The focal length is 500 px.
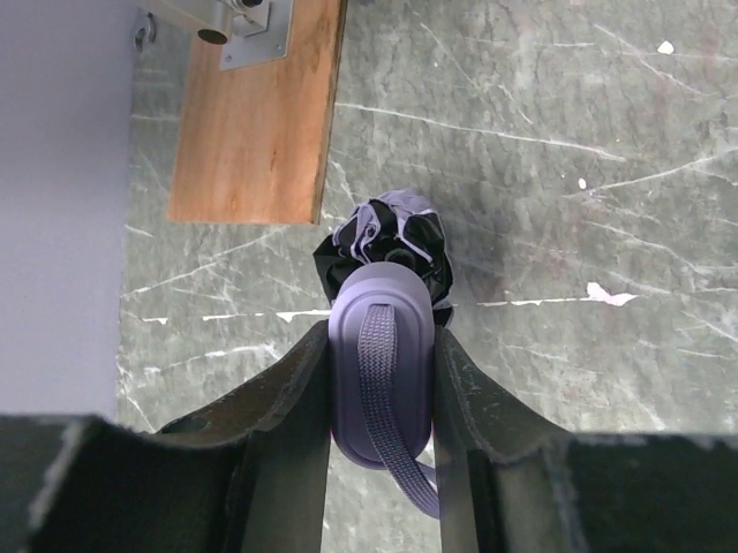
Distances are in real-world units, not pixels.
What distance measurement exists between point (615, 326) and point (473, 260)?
117mm

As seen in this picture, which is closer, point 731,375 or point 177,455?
point 177,455

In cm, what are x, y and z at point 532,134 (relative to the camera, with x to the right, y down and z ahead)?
(12.7, -11.0, 37.7)

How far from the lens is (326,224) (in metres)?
0.482

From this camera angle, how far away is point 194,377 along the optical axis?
56.6cm

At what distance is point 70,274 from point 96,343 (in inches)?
3.51

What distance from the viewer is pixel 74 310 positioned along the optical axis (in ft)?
2.031

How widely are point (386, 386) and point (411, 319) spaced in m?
0.018

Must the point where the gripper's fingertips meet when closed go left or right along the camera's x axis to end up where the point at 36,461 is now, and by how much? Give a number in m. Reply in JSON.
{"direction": "left", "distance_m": 0.029}

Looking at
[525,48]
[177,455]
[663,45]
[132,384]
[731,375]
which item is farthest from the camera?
[132,384]

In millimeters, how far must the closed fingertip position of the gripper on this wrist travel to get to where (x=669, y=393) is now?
253

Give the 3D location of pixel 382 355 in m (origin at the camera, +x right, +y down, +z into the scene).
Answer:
(0.004, 0.020, 0.126)

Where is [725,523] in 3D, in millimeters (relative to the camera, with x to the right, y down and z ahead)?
(22, 15, 28)

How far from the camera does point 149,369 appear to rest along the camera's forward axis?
611 millimetres

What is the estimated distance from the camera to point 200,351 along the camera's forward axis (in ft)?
1.851

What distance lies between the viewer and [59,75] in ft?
2.056

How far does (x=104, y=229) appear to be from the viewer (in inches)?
25.86

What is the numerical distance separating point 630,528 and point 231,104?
0.593m

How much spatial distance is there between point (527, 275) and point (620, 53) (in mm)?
174

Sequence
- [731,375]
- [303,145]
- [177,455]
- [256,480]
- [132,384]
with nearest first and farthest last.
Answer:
[177,455], [256,480], [731,375], [303,145], [132,384]

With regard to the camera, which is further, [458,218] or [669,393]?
[458,218]

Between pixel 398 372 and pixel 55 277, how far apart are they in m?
0.607

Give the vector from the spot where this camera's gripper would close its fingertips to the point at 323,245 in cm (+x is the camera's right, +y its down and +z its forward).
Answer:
(-3.2, -3.6, 14.8)

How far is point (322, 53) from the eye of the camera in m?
0.492

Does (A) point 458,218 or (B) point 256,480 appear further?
(A) point 458,218

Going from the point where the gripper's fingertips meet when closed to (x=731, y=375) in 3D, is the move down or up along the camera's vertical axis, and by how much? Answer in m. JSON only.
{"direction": "down", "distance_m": 0.043}

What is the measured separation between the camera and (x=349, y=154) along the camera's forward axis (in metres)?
0.475
